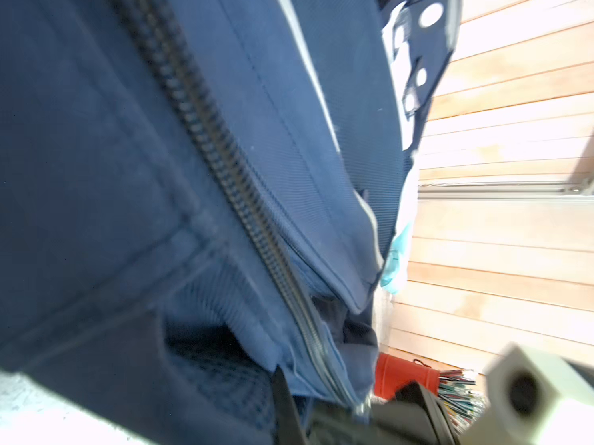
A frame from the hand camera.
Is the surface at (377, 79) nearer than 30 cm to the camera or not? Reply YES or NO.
YES.
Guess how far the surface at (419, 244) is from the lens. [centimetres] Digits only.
87.5
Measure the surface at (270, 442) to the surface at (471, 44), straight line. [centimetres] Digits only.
62.5
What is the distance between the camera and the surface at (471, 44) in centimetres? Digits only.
50.6
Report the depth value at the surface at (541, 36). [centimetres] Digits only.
48.3
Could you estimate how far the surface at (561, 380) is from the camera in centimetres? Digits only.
12.9
